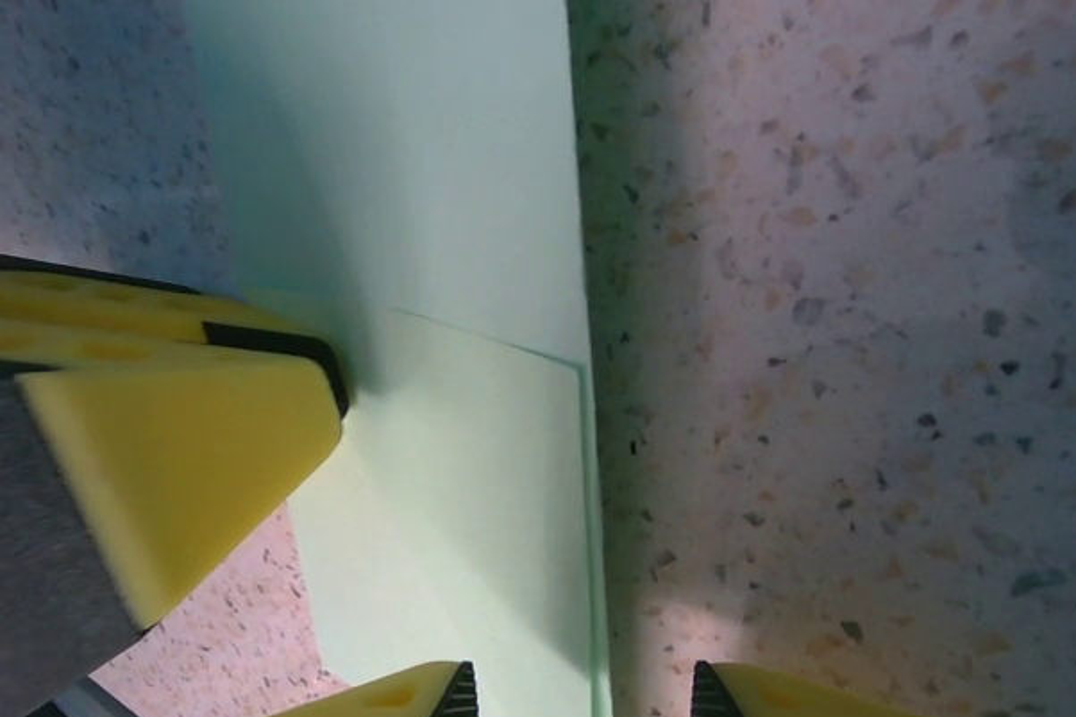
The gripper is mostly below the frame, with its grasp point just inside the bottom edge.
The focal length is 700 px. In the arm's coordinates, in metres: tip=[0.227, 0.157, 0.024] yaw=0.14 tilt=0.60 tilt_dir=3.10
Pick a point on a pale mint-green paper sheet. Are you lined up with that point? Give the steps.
Pale mint-green paper sheet: pixel (390, 134)
Going straight down, the gripper lands at: (646, 631)
Offset right in the picture ~ -0.044 m
Offset up in the picture ~ 0.071 m
Picture right, in the arm's axes = (cos(yaw), sin(yaw)) = (cos(0.14), sin(0.14)) = (0.990, 0.140)
Picture up, in the arm's axes = (-sin(yaw), cos(yaw)) = (-0.140, 0.990)
Move = offset right * picture right + offset up * picture up = -0.044 * (0.990, 0.140) + 0.071 * (-0.140, 0.990) = (-0.053, 0.064) m
Goal = tip + move = (0.227, 0.157) + (-0.053, 0.064) = (0.174, 0.221) m
Length of the move = sqrt((-0.053)**2 + 0.064**2) = 0.083 m
Lined up (within 0.02 m)? 0.083 >= 0.02, so no
